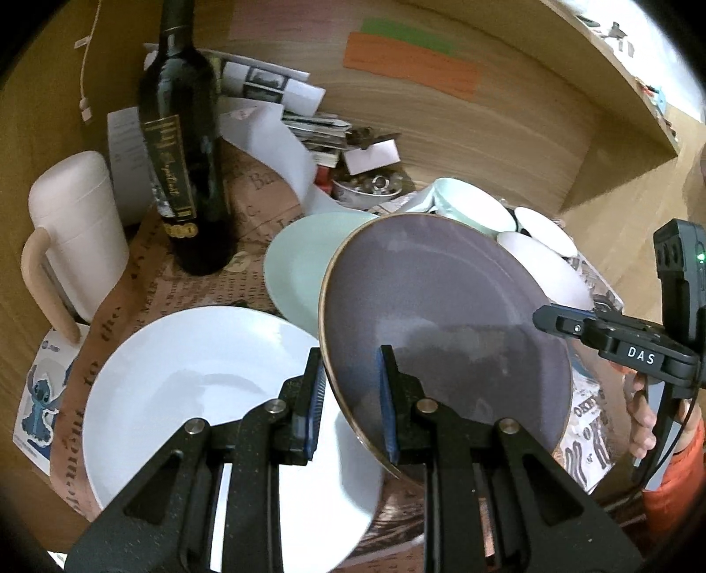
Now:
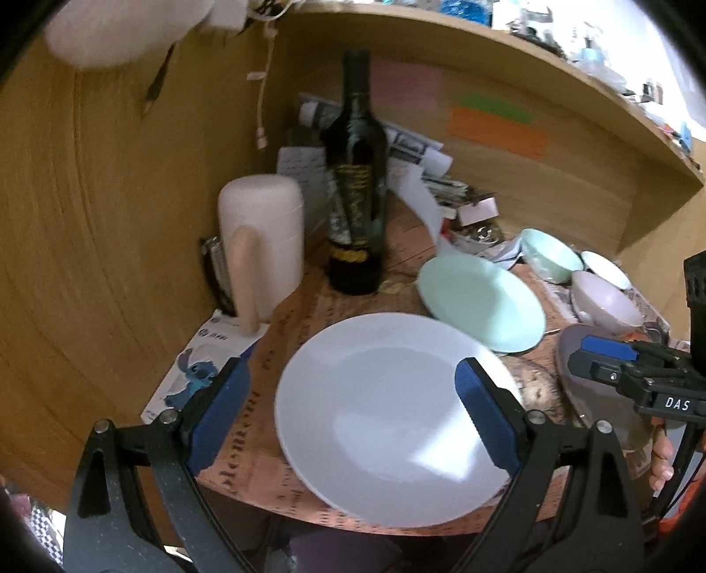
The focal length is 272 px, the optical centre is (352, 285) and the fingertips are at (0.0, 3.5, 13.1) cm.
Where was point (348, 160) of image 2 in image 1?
[160, 112]
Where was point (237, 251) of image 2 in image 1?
[24, 263]
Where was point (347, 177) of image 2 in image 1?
[153, 135]
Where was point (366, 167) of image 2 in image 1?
[171, 118]
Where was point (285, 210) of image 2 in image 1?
[76, 197]
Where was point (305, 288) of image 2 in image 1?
[138, 277]
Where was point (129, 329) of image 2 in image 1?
out of view
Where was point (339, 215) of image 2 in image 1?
[156, 184]
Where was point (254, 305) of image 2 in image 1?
[69, 313]
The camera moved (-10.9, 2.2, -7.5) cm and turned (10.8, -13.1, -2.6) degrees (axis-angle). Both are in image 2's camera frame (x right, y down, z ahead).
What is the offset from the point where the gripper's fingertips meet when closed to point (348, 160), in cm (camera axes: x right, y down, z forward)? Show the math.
Same point in image 1: (160, 112)
Lens distortion: too large to triangulate
Estimated depth ≈ 27.0 cm
Right of the camera ≈ -0.4 cm
Down from the camera ≈ -13.4 cm
Offset = (right, down, depth) − fingertips = (-0.4, -13.4, 27.0) − (0.0, 3.5, 13.1) = (-0.4, -16.9, 13.9) cm
Between the fingers? no
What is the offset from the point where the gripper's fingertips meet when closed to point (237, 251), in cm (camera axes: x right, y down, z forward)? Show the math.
Same point in image 1: (24, 263)
Lens distortion: too large to triangulate
Estimated depth ≈ 20.2 cm
Right of the camera ≈ -9.2 cm
Down from the camera ≈ -2.6 cm
Offset = (right, down, depth) − fingertips = (-9.2, -2.6, 20.2) − (0.0, 3.5, 13.1) = (-9.2, -6.1, 7.1) cm
Between the fingers? no
